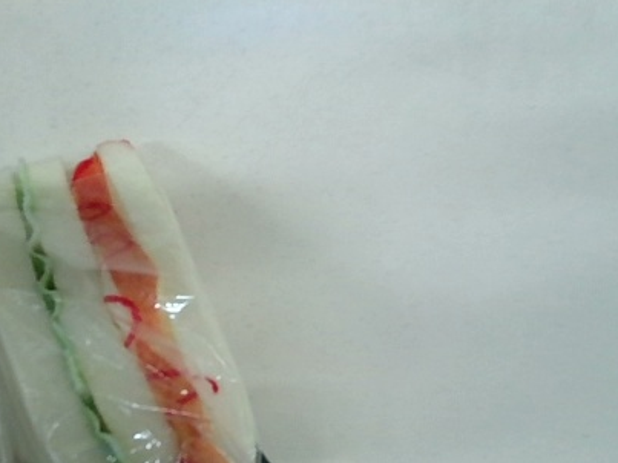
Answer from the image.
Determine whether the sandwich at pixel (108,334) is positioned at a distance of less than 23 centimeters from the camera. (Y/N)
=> Y.
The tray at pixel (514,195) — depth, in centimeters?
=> 22 centimeters.
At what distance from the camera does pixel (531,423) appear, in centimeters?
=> 24 centimeters.
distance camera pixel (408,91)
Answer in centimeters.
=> 21 centimeters.
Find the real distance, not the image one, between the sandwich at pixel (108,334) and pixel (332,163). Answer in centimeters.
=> 10 centimeters.
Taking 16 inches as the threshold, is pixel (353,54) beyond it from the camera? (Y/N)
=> N.
